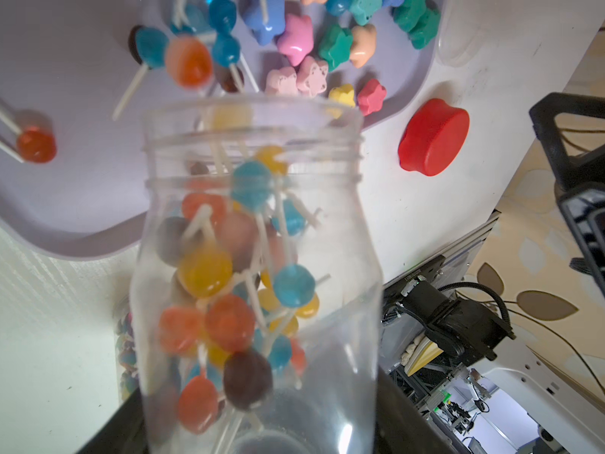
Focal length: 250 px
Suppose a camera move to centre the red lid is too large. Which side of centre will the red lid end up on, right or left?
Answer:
Left
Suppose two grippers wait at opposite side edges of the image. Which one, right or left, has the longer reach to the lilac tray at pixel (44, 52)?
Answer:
Right
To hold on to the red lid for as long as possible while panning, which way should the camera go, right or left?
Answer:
Right
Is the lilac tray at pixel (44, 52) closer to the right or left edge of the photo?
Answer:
Left
